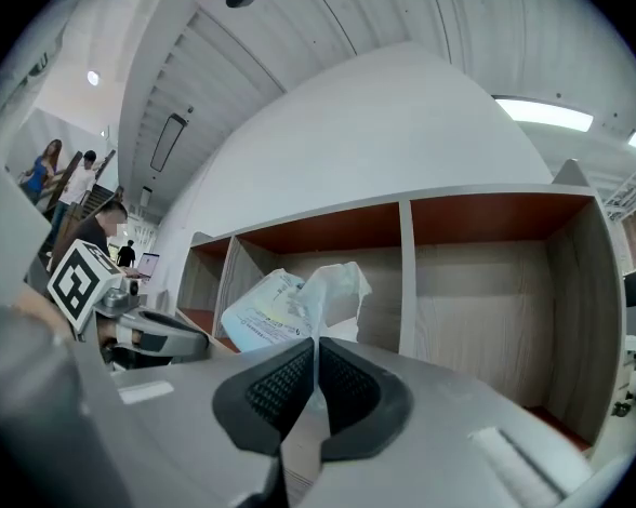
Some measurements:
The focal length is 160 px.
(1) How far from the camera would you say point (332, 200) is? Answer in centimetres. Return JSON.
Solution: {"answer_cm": 38.2}
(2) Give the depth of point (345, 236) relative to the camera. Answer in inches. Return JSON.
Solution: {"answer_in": 10.2}
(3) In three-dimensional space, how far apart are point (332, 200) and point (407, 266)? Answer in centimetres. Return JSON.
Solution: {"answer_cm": 28.9}
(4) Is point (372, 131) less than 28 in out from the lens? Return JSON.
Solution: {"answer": true}
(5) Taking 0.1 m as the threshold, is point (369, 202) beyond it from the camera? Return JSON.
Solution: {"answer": true}
